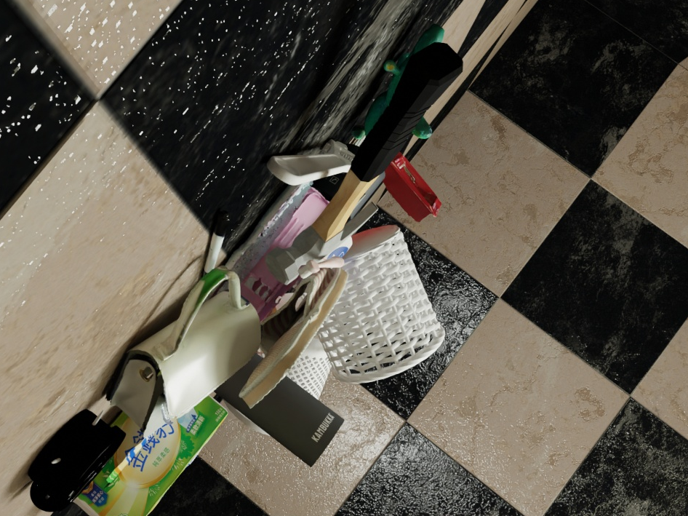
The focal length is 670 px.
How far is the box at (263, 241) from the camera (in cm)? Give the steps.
Endpoints: (325, 197), (242, 297)
True span ~ 15.4 cm
Span in the image = sqrt((325 - 242)**2 + (297 - 197)**2) = 130 px
Depth = focal length * true span / span in the image = 670 * 15.4 / 130 = 79.4 cm
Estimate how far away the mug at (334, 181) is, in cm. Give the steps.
Endpoints: (317, 152), (369, 200)
True span ~ 9.7 cm
Span in the image = sqrt((369 - 317)**2 + (200 - 152)**2) = 71 px
Depth = focal length * true span / span in the image = 670 * 9.7 / 71 = 91.5 cm
